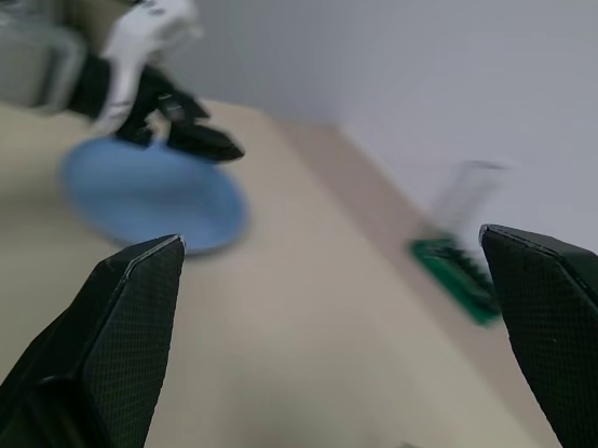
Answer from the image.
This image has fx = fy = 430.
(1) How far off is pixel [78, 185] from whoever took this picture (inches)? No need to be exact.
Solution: I'd say 16 inches.
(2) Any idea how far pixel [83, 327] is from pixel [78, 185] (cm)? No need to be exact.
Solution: About 40 centimetres.
